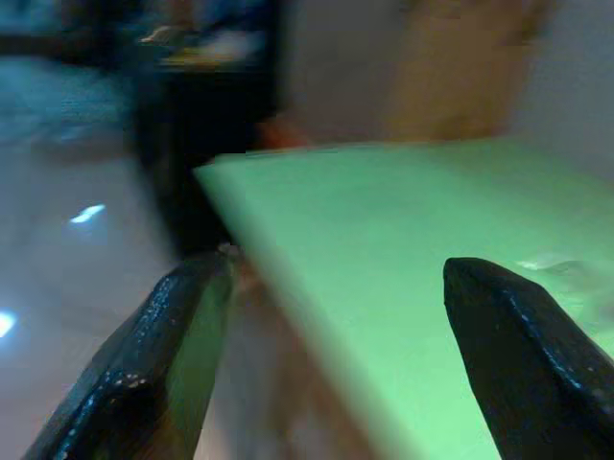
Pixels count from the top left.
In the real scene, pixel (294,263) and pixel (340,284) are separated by 0.049 m, point to point.
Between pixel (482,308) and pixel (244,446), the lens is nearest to pixel (482,308).
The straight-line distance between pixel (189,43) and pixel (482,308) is 1.013 m.
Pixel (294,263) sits 0.366 m from the camera.
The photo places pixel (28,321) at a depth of 0.863 m.
